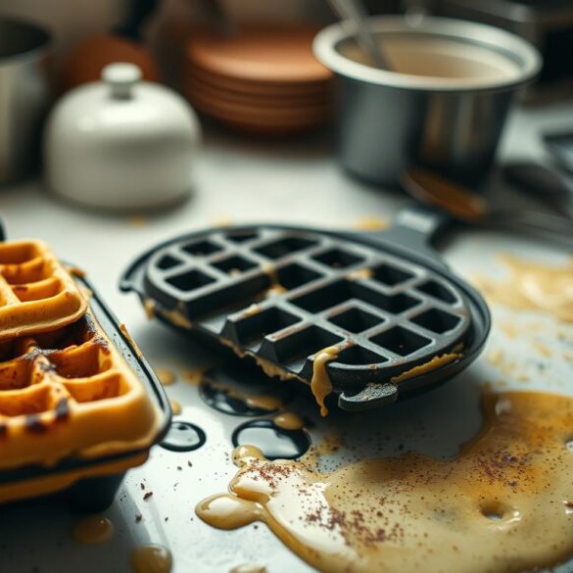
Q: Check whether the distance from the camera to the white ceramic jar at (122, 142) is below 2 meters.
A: Yep
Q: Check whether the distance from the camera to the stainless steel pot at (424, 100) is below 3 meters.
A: Yep
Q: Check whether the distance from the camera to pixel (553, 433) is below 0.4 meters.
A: Nope
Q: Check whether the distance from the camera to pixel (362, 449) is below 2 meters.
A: Yep
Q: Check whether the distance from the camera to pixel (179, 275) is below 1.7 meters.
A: Yep
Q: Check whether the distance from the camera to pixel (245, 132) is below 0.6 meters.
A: Nope
